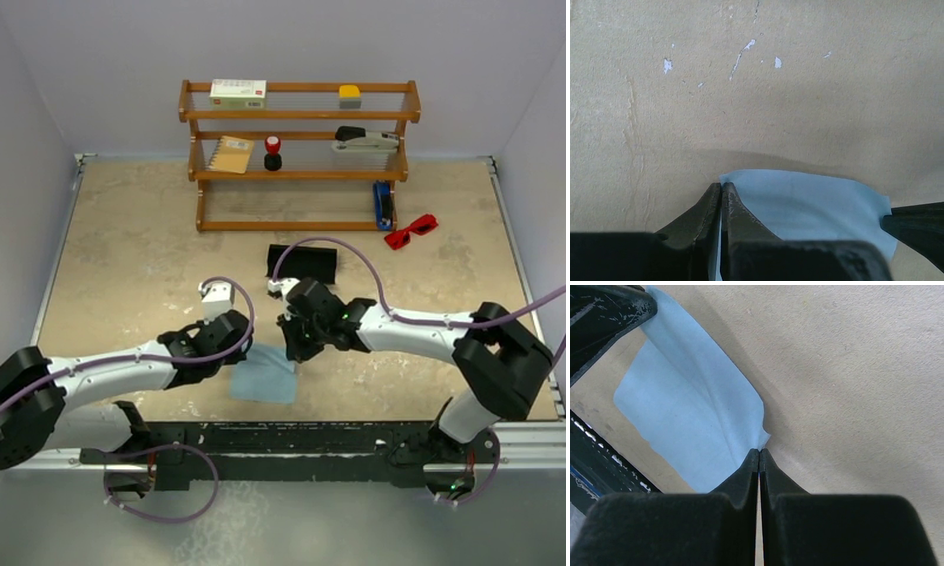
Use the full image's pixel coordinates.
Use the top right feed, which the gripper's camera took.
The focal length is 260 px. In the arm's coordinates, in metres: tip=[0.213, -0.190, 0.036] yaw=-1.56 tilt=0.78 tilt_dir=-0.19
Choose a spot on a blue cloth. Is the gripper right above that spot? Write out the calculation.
Blue cloth: at (805, 202)
Where the gripper would land: (716, 180)
Error right in the picture ≈ 0.060 m
Error up in the picture ≈ -0.016 m
Picture right, in the arm's axes = (cos(yaw), sin(yaw)) = (cos(-1.56), sin(-1.56)) = (0.011, -1.000)
Picture up, in the arm's axes = (-sin(yaw), cos(yaw)) = (1.000, 0.011)
Move = error right · picture right + error up · picture up = 0.060 · (0.011, -1.000) + (-0.016) · (1.000, 0.011) = (-0.015, -0.060) m
New position = tip + move = (0.213, -0.190) + (-0.015, -0.060) = (0.198, -0.250) m
Distance to move = √((-0.015)² + (-0.060)²) = 0.062 m
Lined up (within 0.02 m)? 0.062 ≥ 0.02, so no
